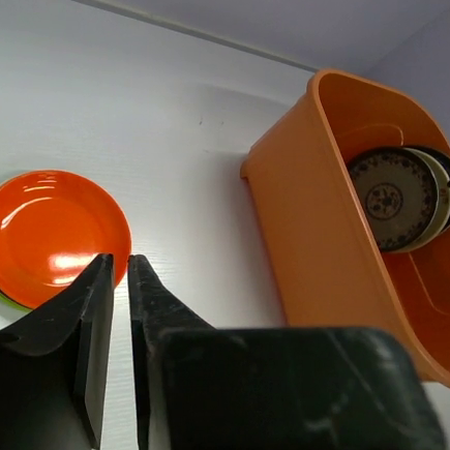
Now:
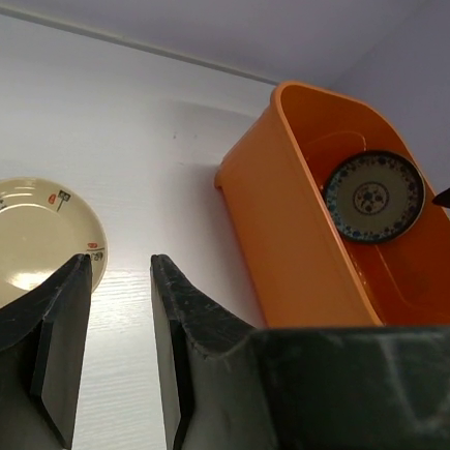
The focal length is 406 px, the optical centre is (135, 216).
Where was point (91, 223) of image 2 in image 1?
[113, 215]
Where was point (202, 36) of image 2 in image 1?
[234, 16]
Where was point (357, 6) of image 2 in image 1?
out of view
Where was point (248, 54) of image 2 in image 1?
[281, 36]
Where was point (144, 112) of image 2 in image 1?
[170, 96]
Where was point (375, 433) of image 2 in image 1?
on the gripper
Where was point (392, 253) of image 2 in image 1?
[424, 255]
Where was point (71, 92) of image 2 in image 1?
[96, 73]
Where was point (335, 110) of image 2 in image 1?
[374, 101]
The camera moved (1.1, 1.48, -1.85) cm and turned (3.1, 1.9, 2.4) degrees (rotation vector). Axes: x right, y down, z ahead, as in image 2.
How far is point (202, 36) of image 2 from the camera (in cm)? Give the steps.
Match in image 1: (234, 16)
Lens distortion: small
Corrected for the turn = (234, 16) rotated by (-3.1, -1.9, -2.4) degrees = (210, 40)
Shift in x = 210 - 202 = 8 px, too small to triangulate
Estimated depth ≈ 75.8 cm
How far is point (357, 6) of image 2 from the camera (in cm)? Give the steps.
Match in image 1: out of view, so can't triangulate
Estimated depth ≈ 76.4 cm
